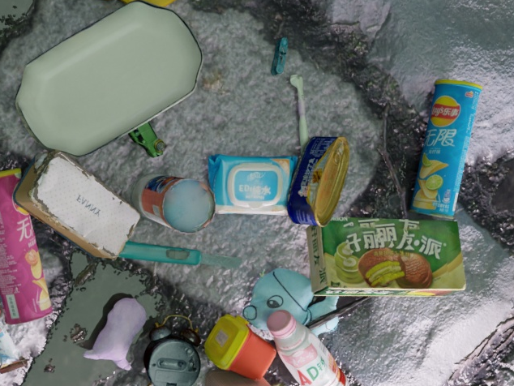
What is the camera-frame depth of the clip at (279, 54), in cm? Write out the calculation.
Edges: (283, 37), (276, 75)
Physical size across the view: about 5.8 cm
Size in pixels = sqrt((283 - 276)^2 + (75 - 37)^2) = 39 px
Focal length: about 740 px
Depth = focal length * physical size / size in pixels = 740 * 5.8 / 39 = 110.1 cm
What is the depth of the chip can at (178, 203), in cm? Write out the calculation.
Edges: (132, 198), (215, 209)
Physical size across the view: about 11.3 cm
Size in pixels = sqrt((215 - 132)^2 + (209 - 198)^2) = 84 px
Depth = focal length * physical size / size in pixels = 740 * 11.3 / 84 = 99.5 cm
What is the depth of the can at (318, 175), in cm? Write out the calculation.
Edges: (330, 136), (307, 224)
Physical size across the view: about 13.7 cm
Size in pixels = sqrt((330 - 307)^2 + (224 - 136)^2) = 91 px
Depth = focal length * physical size / size in pixels = 740 * 13.7 / 91 = 111.4 cm
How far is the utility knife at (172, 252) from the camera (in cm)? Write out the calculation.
Edges: (122, 249), (240, 264)
Physical size across the view: about 18.0 cm
Size in pixels = sqrt((240 - 122)^2 + (264 - 249)^2) = 119 px
Depth = focal length * physical size / size in pixels = 740 * 18.0 / 119 = 111.9 cm
